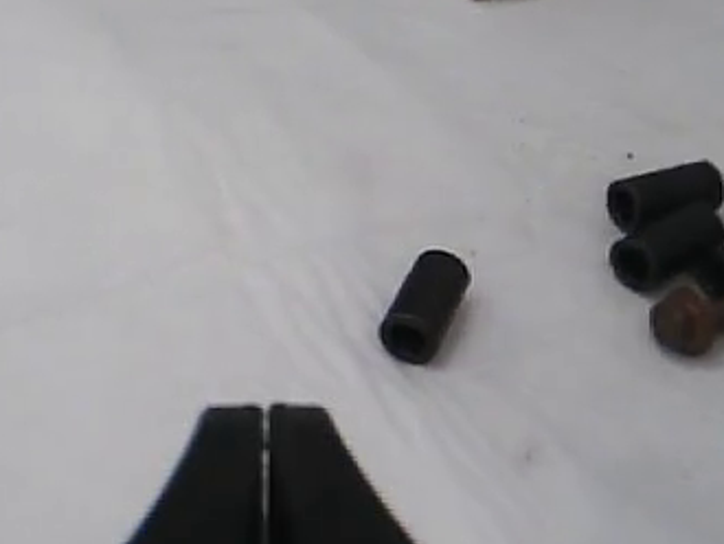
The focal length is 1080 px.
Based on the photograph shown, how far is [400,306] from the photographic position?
0.307 meters

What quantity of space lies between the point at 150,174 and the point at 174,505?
0.285 meters

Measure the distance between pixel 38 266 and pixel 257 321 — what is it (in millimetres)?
72

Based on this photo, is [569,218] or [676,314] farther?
[569,218]

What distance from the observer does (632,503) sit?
0.279 metres

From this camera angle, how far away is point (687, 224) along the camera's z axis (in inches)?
13.40

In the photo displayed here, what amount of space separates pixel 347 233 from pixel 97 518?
0.420 feet

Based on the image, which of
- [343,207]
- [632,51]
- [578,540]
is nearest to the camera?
[578,540]

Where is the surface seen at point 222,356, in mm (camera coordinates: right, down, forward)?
(-39, 24, 306)

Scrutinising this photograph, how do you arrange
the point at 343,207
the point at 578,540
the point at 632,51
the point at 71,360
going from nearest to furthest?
the point at 578,540 < the point at 71,360 < the point at 343,207 < the point at 632,51

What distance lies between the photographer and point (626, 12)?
47.8cm

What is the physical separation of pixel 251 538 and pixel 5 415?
21.2cm

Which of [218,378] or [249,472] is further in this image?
[218,378]

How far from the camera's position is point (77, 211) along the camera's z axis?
0.349 meters

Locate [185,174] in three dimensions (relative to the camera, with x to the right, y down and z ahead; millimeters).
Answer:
(-61, -34, 368)

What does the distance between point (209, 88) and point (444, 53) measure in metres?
0.099

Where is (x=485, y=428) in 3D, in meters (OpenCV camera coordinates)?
(0.032, 0.041, 0.293)

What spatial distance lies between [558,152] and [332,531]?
0.319m

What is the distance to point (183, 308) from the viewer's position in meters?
0.319

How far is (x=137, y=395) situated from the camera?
0.960 feet

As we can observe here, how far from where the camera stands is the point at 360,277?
0.335m

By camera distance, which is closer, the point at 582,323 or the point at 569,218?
the point at 582,323

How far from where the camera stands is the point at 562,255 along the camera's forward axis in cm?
35.0
